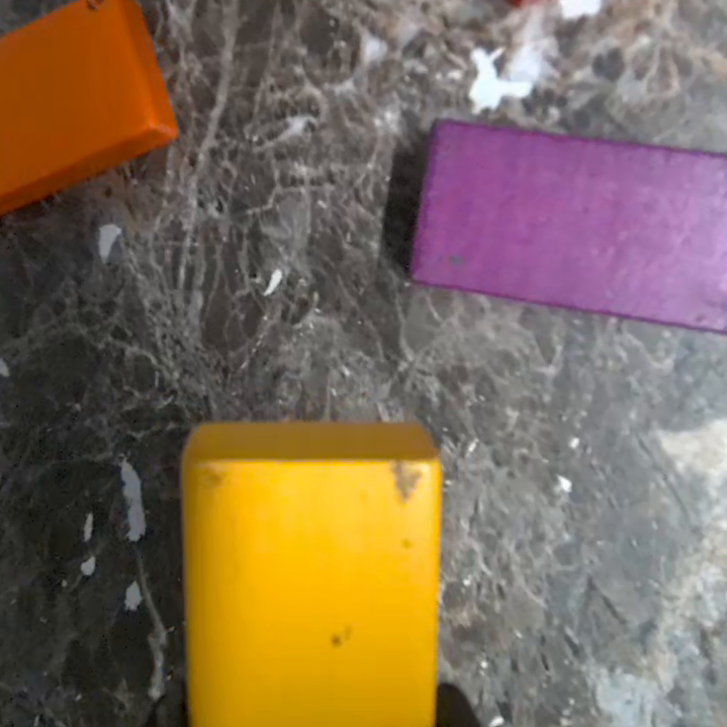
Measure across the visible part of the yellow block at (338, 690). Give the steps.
True size ≈ 2.9 cm
Endpoints: (190, 690), (435, 690)
Size in the image = 435 − 190 = 245 px
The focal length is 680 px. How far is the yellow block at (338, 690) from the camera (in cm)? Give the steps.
Depth = focal length × true size / size in the image = 680 × 2.9 / 245 = 8.0 cm
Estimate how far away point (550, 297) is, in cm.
12.5
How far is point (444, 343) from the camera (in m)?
0.143
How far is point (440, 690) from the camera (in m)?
0.090
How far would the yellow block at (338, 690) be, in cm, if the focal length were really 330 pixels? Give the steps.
Depth = focal length × true size / size in the image = 330 × 2.9 / 245 = 3.9 cm
